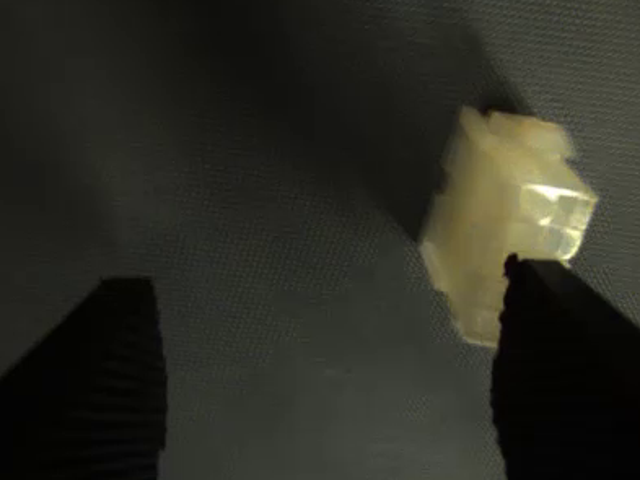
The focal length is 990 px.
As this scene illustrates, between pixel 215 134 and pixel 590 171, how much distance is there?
6.0cm

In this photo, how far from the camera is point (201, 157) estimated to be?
155mm

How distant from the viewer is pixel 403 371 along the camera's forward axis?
0.17 metres

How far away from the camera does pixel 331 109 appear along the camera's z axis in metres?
0.15

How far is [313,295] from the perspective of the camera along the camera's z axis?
164 millimetres

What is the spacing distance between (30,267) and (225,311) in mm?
32

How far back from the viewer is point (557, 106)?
0.499ft

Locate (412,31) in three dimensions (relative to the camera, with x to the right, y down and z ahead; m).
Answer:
(0.014, -0.031, 0.147)

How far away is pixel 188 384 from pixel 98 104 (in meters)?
0.05

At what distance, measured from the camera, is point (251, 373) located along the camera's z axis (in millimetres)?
169

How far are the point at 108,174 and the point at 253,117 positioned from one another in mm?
25

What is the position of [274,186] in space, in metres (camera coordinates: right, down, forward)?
(-0.007, -0.009, 0.158)

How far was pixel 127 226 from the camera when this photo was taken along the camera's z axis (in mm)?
160

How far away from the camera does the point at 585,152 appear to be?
15.6 centimetres

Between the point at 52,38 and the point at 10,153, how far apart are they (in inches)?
0.77

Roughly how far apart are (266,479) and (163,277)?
4.4cm

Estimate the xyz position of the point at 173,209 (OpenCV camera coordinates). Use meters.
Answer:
(-0.024, -0.005, 0.159)

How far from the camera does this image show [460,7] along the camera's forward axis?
0.475ft
